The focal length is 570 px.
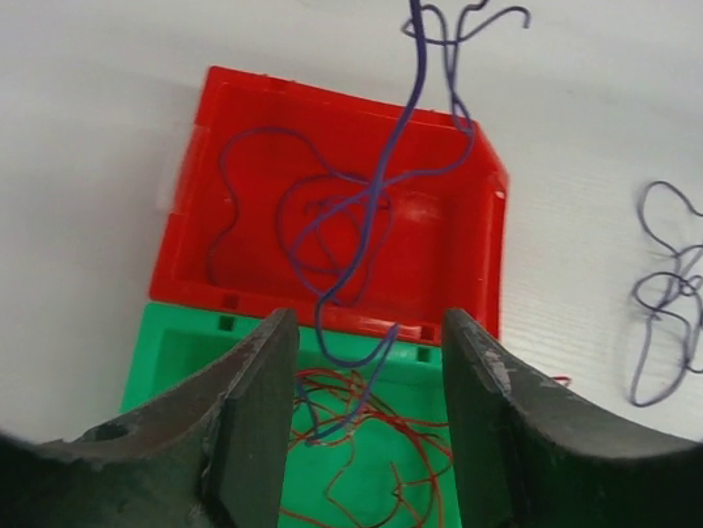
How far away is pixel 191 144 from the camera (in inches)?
10.48

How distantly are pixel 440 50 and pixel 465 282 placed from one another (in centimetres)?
17.5

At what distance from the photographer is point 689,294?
14.86 inches

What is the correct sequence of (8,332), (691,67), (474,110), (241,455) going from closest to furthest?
(241,455), (8,332), (474,110), (691,67)

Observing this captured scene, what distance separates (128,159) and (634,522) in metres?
0.344

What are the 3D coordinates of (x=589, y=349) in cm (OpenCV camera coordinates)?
(15.2, 5.4, 35.6)

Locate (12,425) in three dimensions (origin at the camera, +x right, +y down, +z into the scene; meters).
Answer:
(-0.171, 0.081, 0.293)

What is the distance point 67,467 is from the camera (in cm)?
4.1

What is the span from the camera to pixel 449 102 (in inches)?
15.16

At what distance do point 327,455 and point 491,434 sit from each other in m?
0.249

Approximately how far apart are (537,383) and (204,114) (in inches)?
8.79

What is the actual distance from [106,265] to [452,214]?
20.7cm

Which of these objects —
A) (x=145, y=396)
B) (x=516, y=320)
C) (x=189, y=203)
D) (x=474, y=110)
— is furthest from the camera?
(x=474, y=110)

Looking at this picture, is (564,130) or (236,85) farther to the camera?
(564,130)

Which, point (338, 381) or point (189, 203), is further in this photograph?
point (338, 381)

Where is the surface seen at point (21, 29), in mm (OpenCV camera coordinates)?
(-202, -144, 348)

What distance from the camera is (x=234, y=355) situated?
0.108 metres

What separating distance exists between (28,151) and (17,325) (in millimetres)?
101

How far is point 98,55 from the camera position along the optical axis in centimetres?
35.2

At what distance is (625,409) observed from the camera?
34.9 centimetres

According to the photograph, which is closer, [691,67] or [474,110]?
[474,110]

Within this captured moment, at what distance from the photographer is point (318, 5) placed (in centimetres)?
38.9

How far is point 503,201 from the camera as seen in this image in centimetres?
33.4
